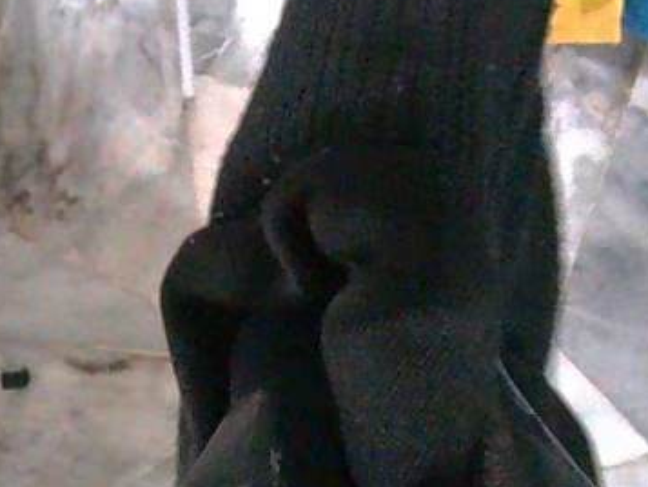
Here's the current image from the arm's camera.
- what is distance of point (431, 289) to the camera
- 0.062m.
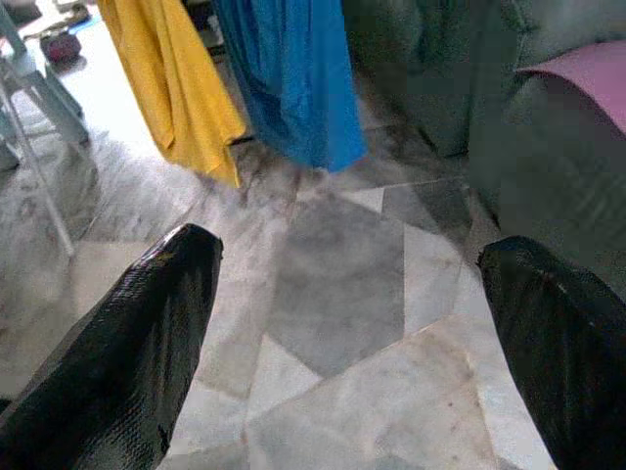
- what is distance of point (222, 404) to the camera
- 0.762m.
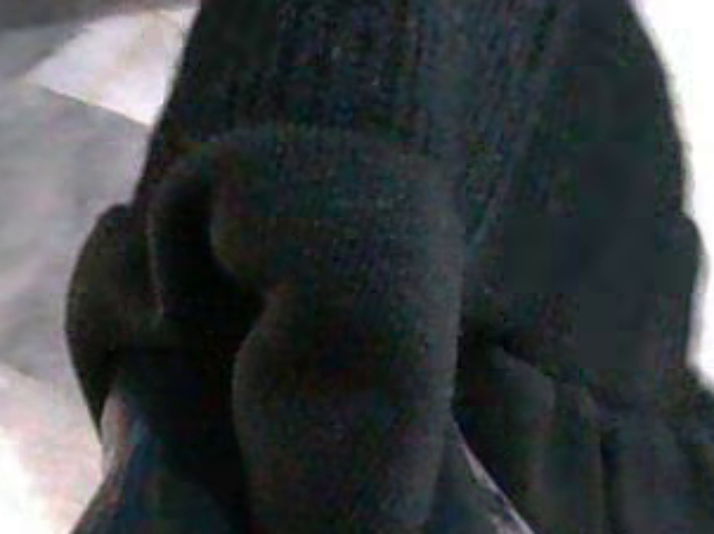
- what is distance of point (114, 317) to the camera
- 0.085m.
